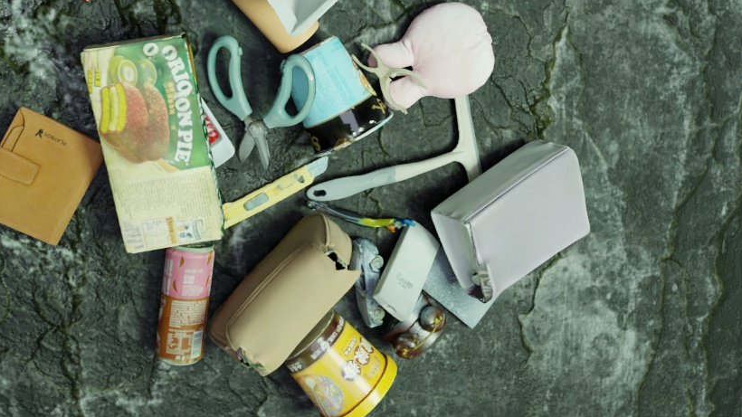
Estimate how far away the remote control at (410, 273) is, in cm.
108.0
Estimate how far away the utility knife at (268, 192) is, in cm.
104.7
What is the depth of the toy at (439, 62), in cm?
106.1
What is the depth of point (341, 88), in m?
0.95
